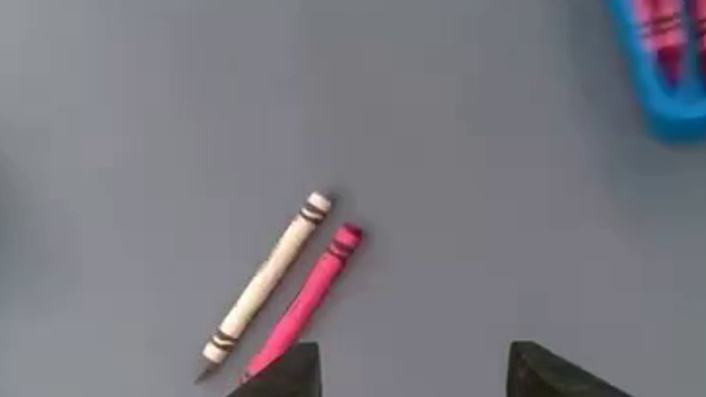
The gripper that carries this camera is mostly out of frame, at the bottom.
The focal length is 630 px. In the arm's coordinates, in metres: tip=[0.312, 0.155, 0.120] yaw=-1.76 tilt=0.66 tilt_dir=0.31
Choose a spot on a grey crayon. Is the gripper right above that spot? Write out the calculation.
Grey crayon: at (265, 283)
Where the gripper would land: (506, 387)
Error right in the picture ~ -0.088 m
Error up in the picture ~ 0.039 m
Picture right, in the arm's axes = (cos(yaw), sin(yaw)) = (cos(-1.76), sin(-1.76)) = (-0.188, -0.982)
Picture up, in the arm's axes = (-sin(yaw), cos(yaw)) = (0.982, -0.188)
Move = error right * picture right + error up * picture up = -0.088 * (-0.188, -0.982) + 0.039 * (0.982, -0.188) = (0.055, 0.079) m
Goal = tip + move = (0.312, 0.155) + (0.055, 0.079) = (0.367, 0.234) m
Length of the move = sqrt(0.055**2 + 0.079**2) = 0.096 m
Lined up (within 0.02 m)? 0.096 >= 0.02, so no
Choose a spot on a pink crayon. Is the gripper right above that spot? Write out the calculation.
Pink crayon: at (304, 300)
Where the gripper would land: (506, 387)
Error right in the picture ~ -0.072 m
Error up in the picture ~ 0.032 m
Picture right, in the arm's axes = (cos(yaw), sin(yaw)) = (cos(-1.76), sin(-1.76)) = (-0.188, -0.982)
Picture up, in the arm's axes = (-sin(yaw), cos(yaw)) = (0.982, -0.188)
Move = error right * picture right + error up * picture up = -0.072 * (-0.188, -0.982) + 0.032 * (0.982, -0.188) = (0.045, 0.065) m
Goal = tip + move = (0.312, 0.155) + (0.045, 0.065) = (0.357, 0.220) m
Length of the move = sqrt(0.045**2 + 0.065**2) = 0.079 m
Lined up (within 0.02 m)? 0.079 >= 0.02, so no
